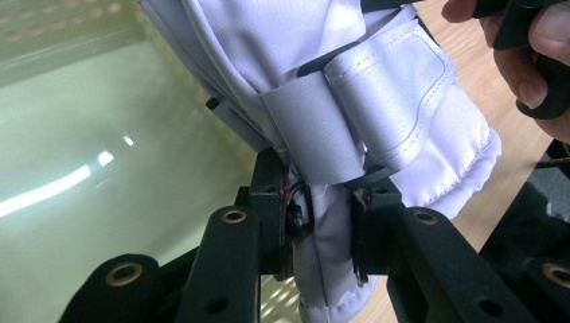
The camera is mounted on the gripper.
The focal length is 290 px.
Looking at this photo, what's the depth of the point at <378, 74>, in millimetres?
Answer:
73 mm
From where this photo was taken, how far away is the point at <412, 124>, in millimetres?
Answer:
77 mm
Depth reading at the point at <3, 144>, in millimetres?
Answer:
205 mm
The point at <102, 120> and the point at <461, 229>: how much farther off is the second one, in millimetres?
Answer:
99 mm
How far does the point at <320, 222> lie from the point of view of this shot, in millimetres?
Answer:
85 mm
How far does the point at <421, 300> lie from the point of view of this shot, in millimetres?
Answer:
64 mm
